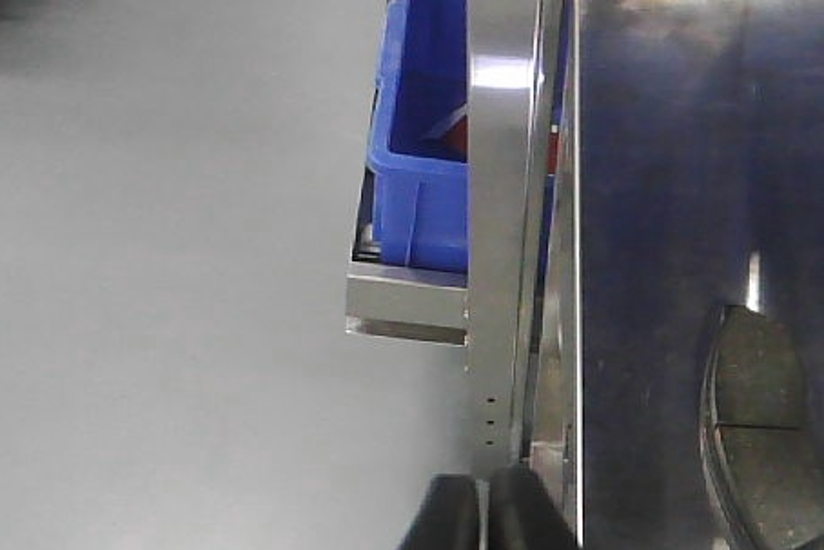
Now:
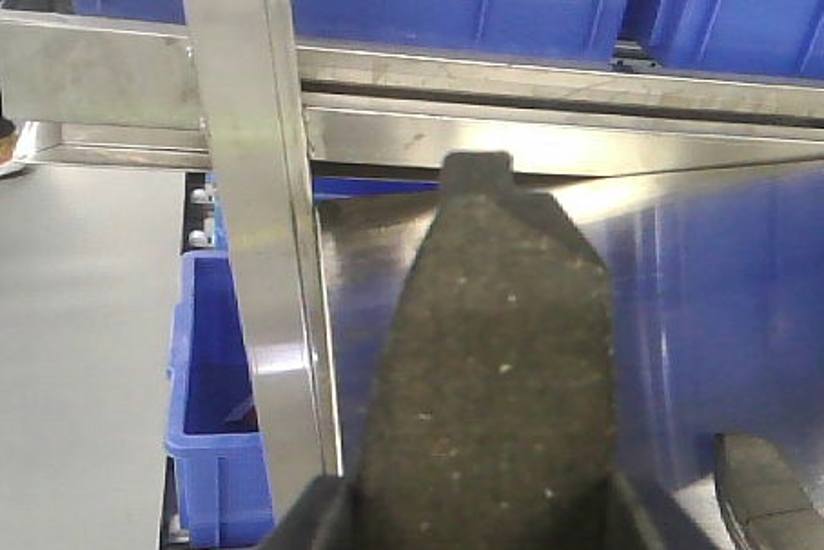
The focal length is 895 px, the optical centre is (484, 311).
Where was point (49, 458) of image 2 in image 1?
[252, 138]
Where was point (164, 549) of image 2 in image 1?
[356, 256]
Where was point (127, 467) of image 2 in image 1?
[323, 160]
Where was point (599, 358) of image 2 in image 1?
moved
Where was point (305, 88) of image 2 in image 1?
out of view
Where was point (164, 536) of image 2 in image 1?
[357, 244]
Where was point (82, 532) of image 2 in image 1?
[278, 216]
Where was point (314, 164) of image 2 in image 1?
out of view
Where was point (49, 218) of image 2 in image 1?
out of view
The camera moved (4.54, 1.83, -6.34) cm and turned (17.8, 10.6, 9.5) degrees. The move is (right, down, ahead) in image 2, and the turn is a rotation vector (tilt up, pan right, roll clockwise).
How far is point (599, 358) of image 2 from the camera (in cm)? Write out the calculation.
Same point in image 1: it moved, so can't triangulate
Depth ≈ 10.9 cm
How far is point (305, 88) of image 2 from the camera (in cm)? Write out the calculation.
Same point in image 1: out of view, so can't triangulate
Depth ≈ 64.9 cm
